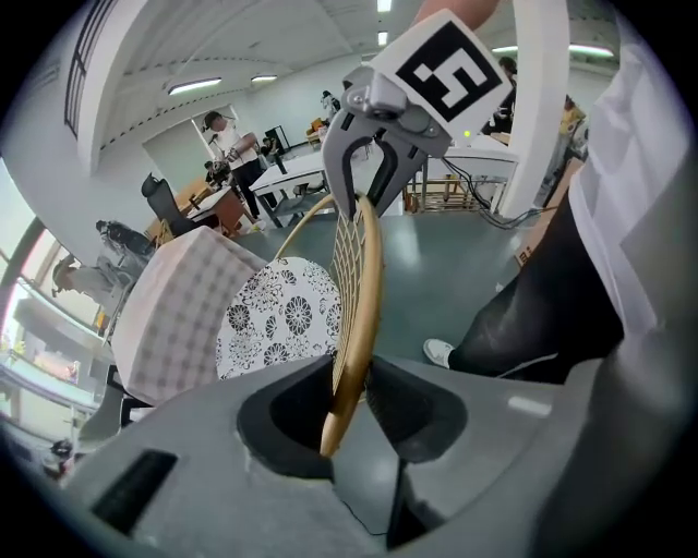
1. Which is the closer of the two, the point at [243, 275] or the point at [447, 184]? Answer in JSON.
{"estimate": "point at [243, 275]"}
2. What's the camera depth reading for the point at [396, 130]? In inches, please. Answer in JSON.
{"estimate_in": 4.6}
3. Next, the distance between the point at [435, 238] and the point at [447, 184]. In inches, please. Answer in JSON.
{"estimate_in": 19.3}
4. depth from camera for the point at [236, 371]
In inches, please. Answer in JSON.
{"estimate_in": 13.3}
